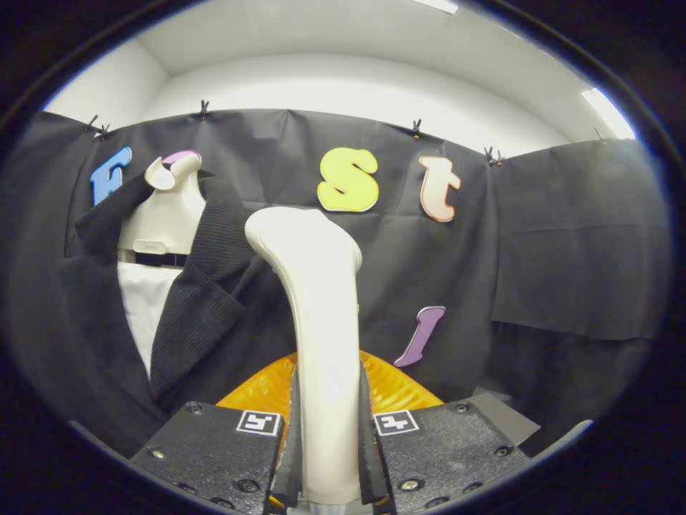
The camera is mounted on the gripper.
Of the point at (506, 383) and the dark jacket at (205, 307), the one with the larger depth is the point at (506, 383).
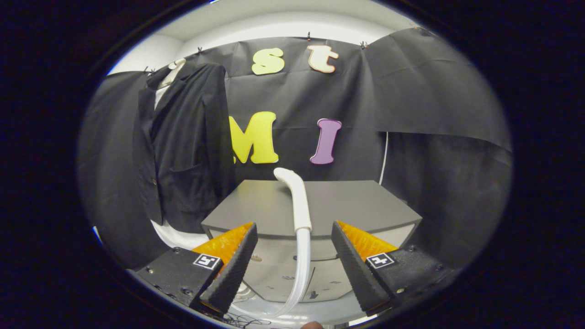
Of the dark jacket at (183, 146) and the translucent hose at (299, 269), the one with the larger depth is the dark jacket.
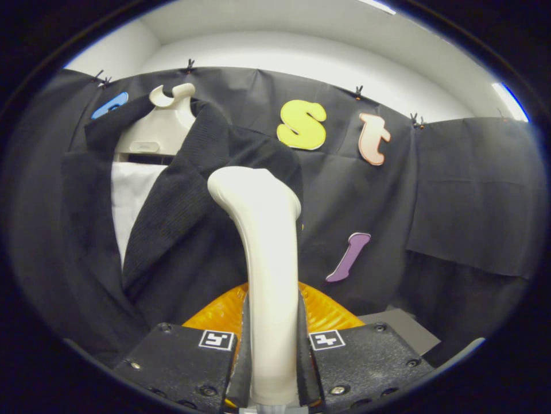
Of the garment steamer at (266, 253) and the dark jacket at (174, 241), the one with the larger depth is the dark jacket.
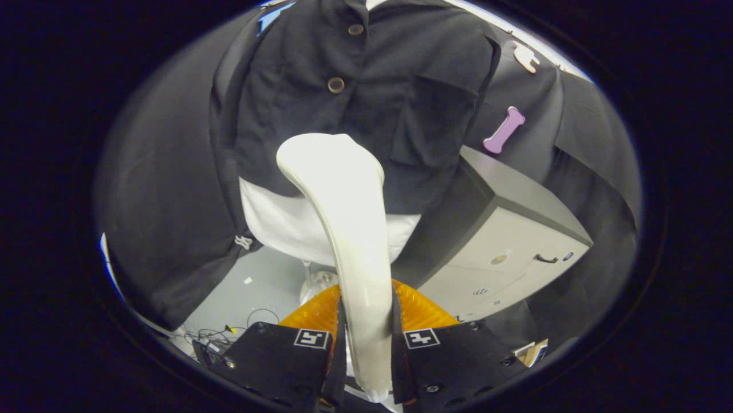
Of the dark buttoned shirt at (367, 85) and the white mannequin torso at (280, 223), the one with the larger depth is the white mannequin torso.
